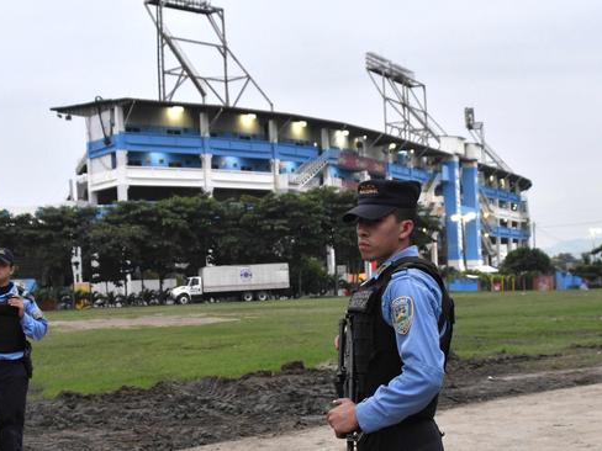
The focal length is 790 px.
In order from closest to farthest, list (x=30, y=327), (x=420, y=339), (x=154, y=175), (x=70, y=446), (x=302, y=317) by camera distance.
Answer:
(x=420, y=339) → (x=30, y=327) → (x=70, y=446) → (x=302, y=317) → (x=154, y=175)

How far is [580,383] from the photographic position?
1148 centimetres

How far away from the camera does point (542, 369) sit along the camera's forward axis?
13543mm

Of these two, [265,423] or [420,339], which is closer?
[420,339]

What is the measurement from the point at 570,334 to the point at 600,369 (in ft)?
25.1

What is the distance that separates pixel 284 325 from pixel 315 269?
1749 inches

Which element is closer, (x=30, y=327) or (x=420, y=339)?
(x=420, y=339)

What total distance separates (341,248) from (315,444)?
59.9m

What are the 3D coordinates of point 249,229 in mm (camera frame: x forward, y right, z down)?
(65314, -4242, 357)

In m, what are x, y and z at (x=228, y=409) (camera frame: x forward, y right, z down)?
(9.99, -0.91, 2.34)

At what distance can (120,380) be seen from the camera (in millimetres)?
13254

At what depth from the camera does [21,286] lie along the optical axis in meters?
6.31

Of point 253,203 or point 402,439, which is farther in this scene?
point 253,203

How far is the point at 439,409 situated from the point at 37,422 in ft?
15.8

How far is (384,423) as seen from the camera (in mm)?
2769

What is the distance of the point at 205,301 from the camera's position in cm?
6207

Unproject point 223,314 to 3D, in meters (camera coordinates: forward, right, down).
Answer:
(35.29, -3.45, 4.01)

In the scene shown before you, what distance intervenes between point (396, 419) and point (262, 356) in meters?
13.6

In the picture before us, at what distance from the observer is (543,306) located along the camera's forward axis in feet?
117

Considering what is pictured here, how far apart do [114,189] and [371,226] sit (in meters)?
76.7

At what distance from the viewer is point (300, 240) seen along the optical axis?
65.9 meters

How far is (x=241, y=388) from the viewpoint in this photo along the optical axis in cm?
1139

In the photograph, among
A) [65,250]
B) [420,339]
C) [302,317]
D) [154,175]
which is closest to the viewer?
[420,339]
